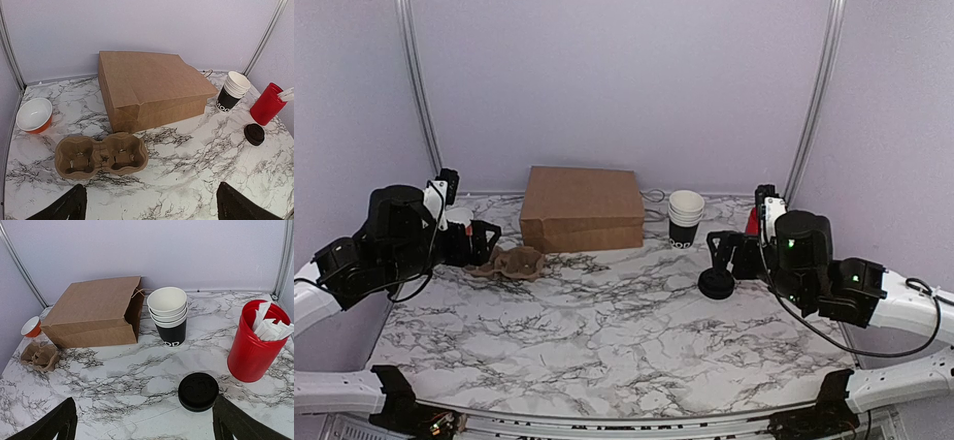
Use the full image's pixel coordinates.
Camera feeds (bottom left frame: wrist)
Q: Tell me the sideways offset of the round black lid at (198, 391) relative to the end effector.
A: Right 11.2 cm.
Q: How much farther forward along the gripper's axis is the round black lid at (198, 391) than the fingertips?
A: 14.3 cm.
